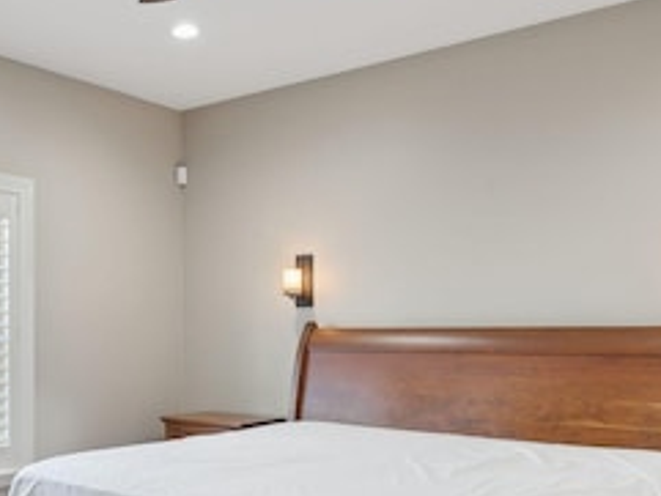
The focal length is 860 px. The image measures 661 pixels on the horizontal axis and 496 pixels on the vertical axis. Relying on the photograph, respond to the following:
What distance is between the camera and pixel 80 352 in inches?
194

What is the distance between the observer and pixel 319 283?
17.3 feet

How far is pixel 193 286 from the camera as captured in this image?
5794 mm

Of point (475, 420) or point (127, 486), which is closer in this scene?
point (127, 486)

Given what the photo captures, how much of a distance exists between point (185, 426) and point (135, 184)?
1611 mm

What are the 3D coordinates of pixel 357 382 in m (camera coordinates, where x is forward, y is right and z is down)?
(4.80, 0.13, 0.74)

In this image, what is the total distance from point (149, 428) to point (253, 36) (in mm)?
2531

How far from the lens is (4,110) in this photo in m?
4.58

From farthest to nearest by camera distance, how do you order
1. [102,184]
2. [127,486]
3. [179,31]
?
[102,184], [179,31], [127,486]

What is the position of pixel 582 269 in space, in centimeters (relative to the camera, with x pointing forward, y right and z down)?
(454, 118, 12)

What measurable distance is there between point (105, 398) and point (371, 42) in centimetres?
256

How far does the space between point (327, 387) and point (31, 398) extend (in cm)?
168

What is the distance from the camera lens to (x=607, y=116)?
4536 millimetres

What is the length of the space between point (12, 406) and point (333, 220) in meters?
2.18

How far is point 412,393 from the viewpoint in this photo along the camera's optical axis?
462cm

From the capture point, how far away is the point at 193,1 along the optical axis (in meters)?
4.05

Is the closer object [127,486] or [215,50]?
[127,486]

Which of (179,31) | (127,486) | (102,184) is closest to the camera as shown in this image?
(127,486)

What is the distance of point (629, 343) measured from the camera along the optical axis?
4222 millimetres

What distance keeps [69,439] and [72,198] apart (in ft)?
4.74

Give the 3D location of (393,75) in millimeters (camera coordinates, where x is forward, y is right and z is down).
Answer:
(5128, 312, -959)

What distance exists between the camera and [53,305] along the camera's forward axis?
4.77m

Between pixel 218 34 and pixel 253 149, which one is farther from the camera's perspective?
pixel 253 149
